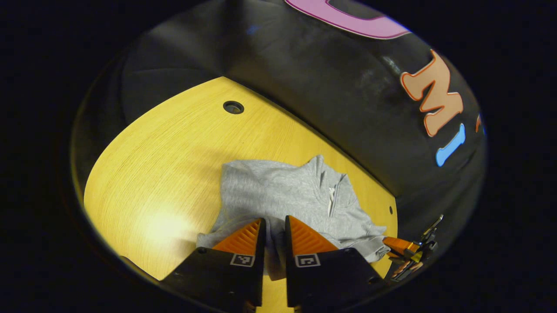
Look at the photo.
### Who is nearer to the camera, the grey zip-neck garment at pixel (282, 196) or the yellow wooden table at pixel (174, 165)?
The yellow wooden table, by the look of it.

### Does the surface at (217, 104) lie farther from the camera than the surface at (189, 239)? True or false?
True

### how far away is the black cloth wall at pixel (347, 100) from the camera in this shot
Somewhere near 270 millimeters.

### distance from camera to the surface at (380, 161)?
378 millimeters.

### Guess how far the surface at (350, 212) is from the lens.
Its depth is about 272 millimeters.

### In this picture, how far from the camera is the surface at (238, 181)?
Looks like 193 millimeters.

### I'd like the distance from the camera to the surface at (277, 153).
The surface at (277, 153) sits about 298 millimeters away.

